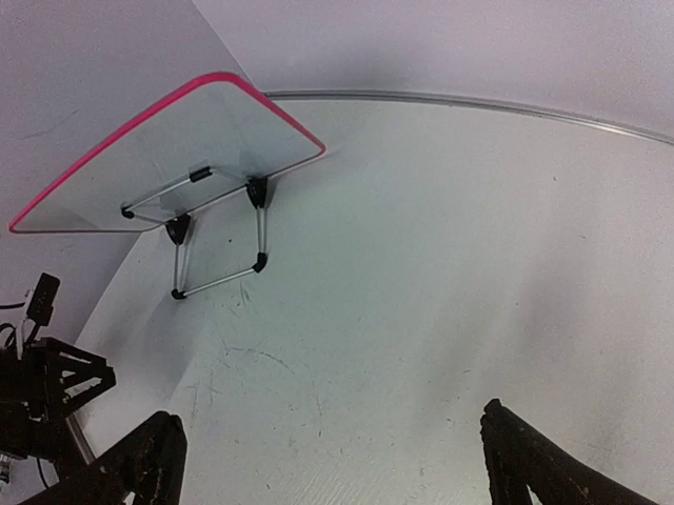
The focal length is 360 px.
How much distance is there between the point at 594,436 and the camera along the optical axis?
0.686 feet

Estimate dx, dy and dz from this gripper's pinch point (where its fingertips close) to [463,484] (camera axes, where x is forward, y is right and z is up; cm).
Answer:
(14.4, 10.6, -13.5)

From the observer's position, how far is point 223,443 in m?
0.346

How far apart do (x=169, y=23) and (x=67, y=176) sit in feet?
1.562

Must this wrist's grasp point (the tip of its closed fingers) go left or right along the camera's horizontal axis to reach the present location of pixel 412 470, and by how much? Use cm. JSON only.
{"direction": "right", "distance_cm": 6.7}

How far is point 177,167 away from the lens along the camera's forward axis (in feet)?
1.191

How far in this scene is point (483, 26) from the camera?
36.2 centimetres

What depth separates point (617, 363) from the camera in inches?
8.95

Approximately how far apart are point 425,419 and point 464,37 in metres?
0.446

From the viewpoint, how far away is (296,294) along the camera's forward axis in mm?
410

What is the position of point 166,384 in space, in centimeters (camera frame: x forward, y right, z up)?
(42.4, -21.4, -17.3)

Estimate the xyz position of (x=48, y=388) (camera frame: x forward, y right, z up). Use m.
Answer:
(0.264, -0.274, -0.133)

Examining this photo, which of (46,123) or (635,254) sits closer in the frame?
(635,254)

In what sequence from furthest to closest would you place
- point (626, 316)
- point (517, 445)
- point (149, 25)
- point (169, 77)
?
point (169, 77)
point (149, 25)
point (626, 316)
point (517, 445)

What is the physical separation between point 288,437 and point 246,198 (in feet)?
1.165

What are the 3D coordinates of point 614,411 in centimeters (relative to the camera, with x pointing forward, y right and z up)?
(21.0, 23.0, -12.8)

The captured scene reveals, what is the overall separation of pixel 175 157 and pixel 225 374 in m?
0.246

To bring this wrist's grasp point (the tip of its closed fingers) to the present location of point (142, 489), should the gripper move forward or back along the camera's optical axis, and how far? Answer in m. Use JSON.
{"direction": "back", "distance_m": 0.020}

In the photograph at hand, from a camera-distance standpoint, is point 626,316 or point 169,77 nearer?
point 626,316

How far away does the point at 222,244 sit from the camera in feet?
1.681

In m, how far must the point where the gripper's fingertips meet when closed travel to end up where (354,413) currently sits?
0.238

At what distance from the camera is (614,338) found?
239 mm

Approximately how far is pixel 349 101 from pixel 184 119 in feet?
1.205

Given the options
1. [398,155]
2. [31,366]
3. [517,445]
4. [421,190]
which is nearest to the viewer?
[517,445]

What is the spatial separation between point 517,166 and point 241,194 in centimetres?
39.9

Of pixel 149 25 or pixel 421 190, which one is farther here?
pixel 149 25

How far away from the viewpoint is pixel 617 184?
29.9 centimetres
